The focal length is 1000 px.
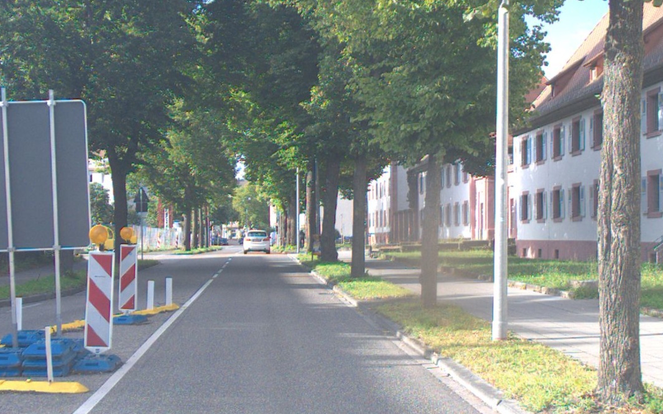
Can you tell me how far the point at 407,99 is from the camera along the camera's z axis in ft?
57.7

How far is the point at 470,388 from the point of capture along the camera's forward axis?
9889mm

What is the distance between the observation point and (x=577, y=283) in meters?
21.4

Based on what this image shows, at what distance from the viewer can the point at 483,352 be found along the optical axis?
1176 cm

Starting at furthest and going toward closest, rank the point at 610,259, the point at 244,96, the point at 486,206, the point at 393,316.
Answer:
the point at 486,206
the point at 244,96
the point at 393,316
the point at 610,259

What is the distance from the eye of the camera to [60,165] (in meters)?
11.4

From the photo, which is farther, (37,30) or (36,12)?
(36,12)

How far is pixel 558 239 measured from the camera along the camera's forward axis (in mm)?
51045

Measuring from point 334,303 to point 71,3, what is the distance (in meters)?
13.0

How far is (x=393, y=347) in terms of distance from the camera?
526 inches

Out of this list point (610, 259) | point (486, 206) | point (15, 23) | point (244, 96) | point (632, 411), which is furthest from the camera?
point (486, 206)

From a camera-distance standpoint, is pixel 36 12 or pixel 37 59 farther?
pixel 36 12

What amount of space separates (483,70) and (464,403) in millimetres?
8420

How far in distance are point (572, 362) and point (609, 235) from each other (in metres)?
3.08

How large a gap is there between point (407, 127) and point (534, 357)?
22.3 ft

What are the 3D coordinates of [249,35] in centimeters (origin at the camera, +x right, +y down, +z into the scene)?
(-314, -624, 3851)

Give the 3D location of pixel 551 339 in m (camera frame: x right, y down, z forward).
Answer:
(2.85, 1.64, 12.97)

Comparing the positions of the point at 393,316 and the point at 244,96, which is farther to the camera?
the point at 244,96

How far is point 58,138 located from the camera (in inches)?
444

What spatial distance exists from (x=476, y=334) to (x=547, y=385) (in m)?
4.75

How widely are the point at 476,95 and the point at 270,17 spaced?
19765mm

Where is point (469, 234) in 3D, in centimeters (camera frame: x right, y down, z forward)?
(997, 186, 7230)

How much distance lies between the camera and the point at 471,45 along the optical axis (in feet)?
53.6
